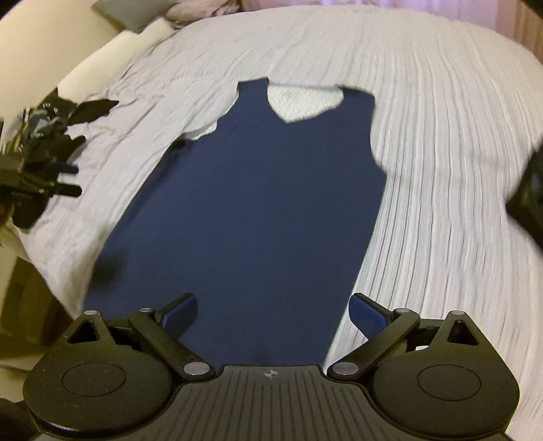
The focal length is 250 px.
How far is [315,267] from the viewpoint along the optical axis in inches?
14.60

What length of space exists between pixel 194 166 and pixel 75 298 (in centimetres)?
40.6

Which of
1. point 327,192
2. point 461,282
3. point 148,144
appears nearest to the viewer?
point 461,282

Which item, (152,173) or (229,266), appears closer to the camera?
(229,266)

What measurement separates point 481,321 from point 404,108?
0.468 m

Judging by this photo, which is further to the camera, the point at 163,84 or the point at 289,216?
the point at 163,84

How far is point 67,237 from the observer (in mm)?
533

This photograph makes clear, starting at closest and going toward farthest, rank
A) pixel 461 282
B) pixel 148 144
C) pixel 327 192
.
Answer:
pixel 461 282
pixel 327 192
pixel 148 144

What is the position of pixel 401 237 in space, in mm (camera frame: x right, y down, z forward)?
(207, 8, 364)

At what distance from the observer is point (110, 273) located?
455mm

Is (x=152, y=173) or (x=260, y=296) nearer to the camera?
(x=260, y=296)

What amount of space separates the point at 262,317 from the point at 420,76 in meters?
0.714

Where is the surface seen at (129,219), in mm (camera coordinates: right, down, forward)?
(-303, -28, 503)

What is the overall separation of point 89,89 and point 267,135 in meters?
1.120

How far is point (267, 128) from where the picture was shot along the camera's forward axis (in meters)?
0.533

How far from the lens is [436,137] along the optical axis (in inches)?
16.80

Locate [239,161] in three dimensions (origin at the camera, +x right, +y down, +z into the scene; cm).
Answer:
(-5.8, -14.3, 50.4)

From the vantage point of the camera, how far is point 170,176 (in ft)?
1.740

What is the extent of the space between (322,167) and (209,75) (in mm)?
567

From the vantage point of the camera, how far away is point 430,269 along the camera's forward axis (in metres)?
0.330

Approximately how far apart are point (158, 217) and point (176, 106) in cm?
39.9

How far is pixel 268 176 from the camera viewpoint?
1.544 ft

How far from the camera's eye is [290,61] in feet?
2.179
